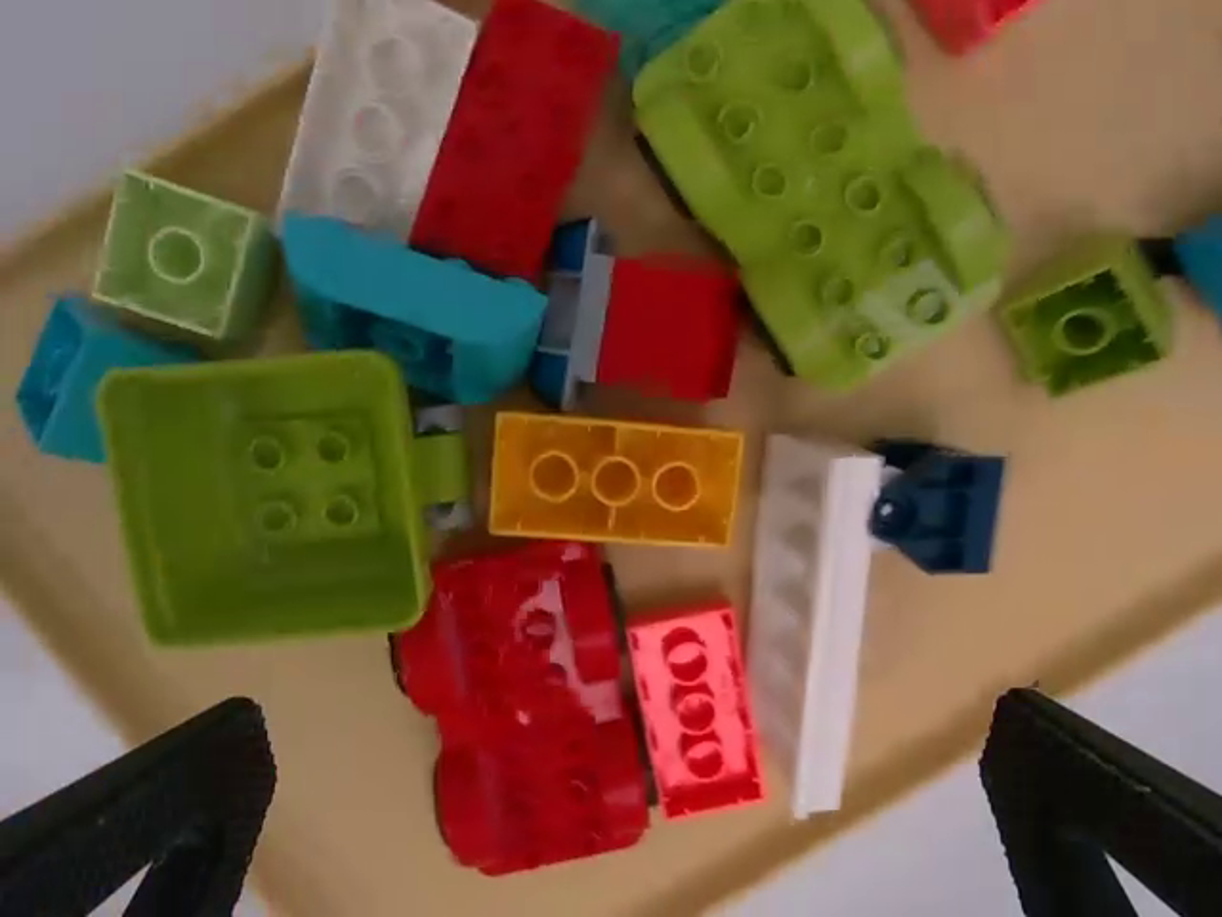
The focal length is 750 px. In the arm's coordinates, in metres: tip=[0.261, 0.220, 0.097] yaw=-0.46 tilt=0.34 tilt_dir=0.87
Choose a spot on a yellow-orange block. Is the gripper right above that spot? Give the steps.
Yellow-orange block: at (613, 478)
Going straight down, the gripper lands at: (598, 551)
Gap right in the picture ≈ 0.005 m
Gap up in the picture ≈ 0.019 m
Picture right, in the arm's axes = (cos(yaw), sin(yaw)) = (cos(-0.46), sin(-0.46)) = (0.896, -0.444)
Picture up, in the arm's axes = (-sin(yaw), cos(yaw)) = (0.444, 0.896)
Move = gap right · picture right + gap up · picture up = 0.005 · (0.896, -0.444) + 0.019 · (0.444, 0.896) = (0.013, 0.015) m
Goal = tip + move = (0.261, 0.220) + (0.013, 0.015) = (0.274, 0.235) m
Distance to move = √(0.013² + 0.015²) = 0.01985 m
Lined up (within 0.02 m)? 0.01985 < 0.02, so yes
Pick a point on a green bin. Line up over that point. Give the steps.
Green bin: at (270, 497)
Going straight down, the gripper lands at: (598, 551)
Gap right in the picture ≈ -0.079 m
Gap up in the picture ≈ 0.017 m
Picture right, in the arm's axes = (cos(yaw), sin(yaw)) = (cos(-0.46), sin(-0.46)) = (0.896, -0.444)
Picture up, in the arm's axes = (-sin(yaw), cos(yaw)) = (0.444, 0.896)
Move = gap right · picture right + gap up · picture up = -0.079 · (0.896, -0.444) + 0.017 · (0.444, 0.896) = (-0.063, 0.050) m
Goal = tip + move = (0.261, 0.220) + (-0.063, 0.050) = (0.198, 0.270) m
Distance to move = √((-0.063)² + 0.050²) = 0.080 m
Lined up before moving (within 0.02 m)? 0.080 ≥ 0.02, so no
